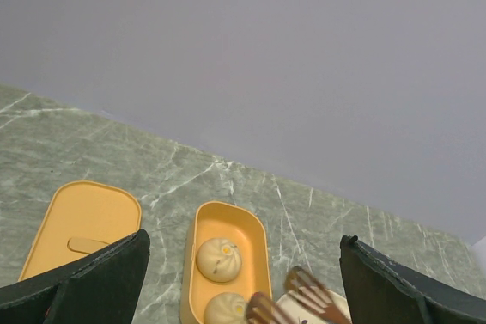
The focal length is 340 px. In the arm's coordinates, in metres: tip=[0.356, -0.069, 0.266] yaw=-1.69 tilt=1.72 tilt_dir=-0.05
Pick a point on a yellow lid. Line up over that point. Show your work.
Yellow lid: pixel (77, 221)
Going straight down, the gripper lands: below the image
Offset right in the image ≈ -0.108 m
Offset up in the image ≈ 0.178 m
Image right, in the arm's axes = (cos(yaw), sin(yaw)) = (cos(-1.69), sin(-1.69)) = (-0.119, -0.993)
Image up, in the arm's axes = (-sin(yaw), cos(yaw)) = (0.993, -0.119)
Move = offset right * image right + offset up * image up = -0.108 * (-0.119, -0.993) + 0.178 * (0.993, -0.119) = (0.190, 0.086) m
Goal = tip + move = (0.356, -0.069) + (0.190, 0.086) = (0.546, 0.017) m
Distance to move = sqrt(0.190^2 + 0.086^2) = 0.209 m
Lined up to begin with (within 0.02 m)? 0.209 >= 0.02, so no
